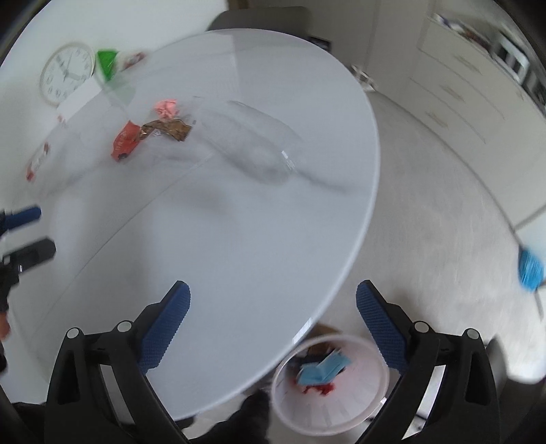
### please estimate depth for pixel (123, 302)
about 19.7 centimetres

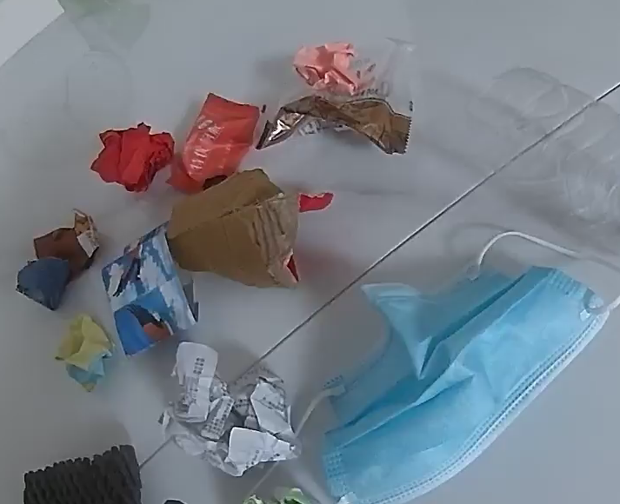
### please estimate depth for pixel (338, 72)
about 33.9 centimetres

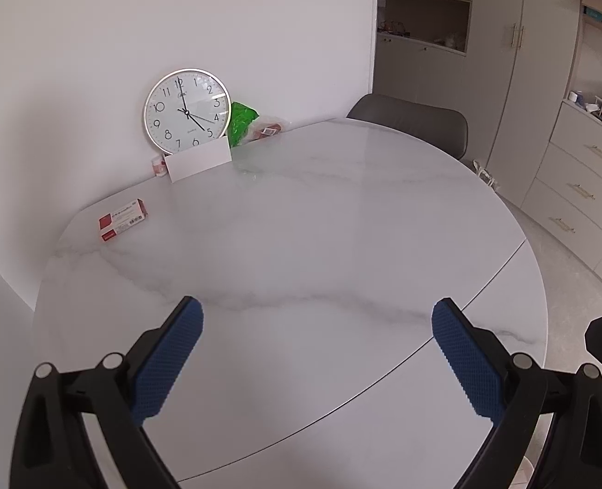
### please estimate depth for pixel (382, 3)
about 193.2 centimetres

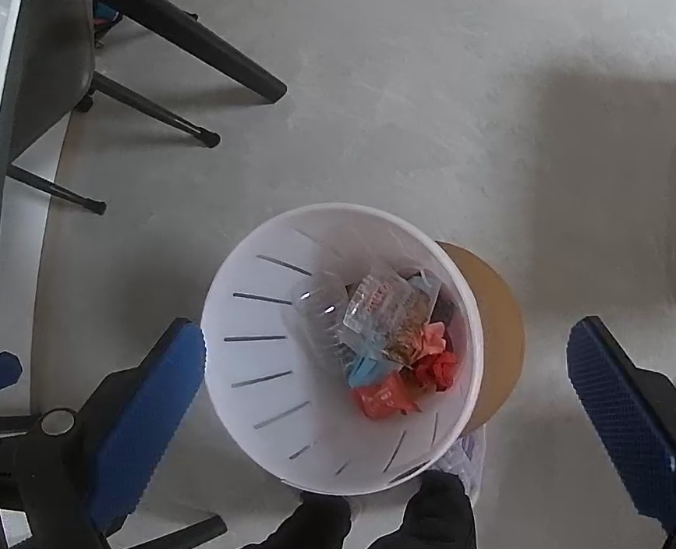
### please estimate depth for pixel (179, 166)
about 113.4 centimetres

